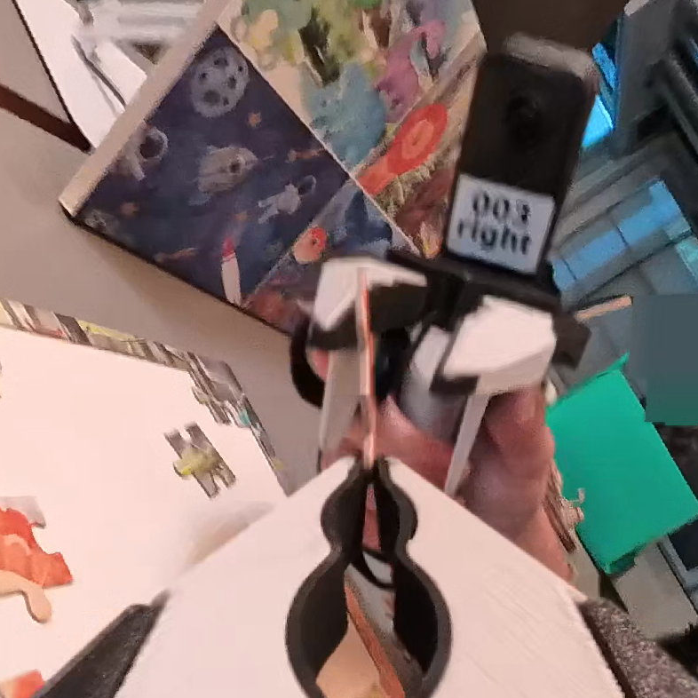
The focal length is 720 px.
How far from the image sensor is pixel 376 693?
0.333 m

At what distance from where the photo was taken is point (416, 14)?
17.14 inches

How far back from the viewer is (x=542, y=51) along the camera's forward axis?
0.938 feet

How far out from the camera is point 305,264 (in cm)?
51.8

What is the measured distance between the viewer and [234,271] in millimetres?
477

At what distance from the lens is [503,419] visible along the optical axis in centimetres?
27.0

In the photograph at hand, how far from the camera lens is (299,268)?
1.701 feet

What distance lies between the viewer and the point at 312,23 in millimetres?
393

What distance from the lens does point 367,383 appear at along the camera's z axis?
0.536 ft
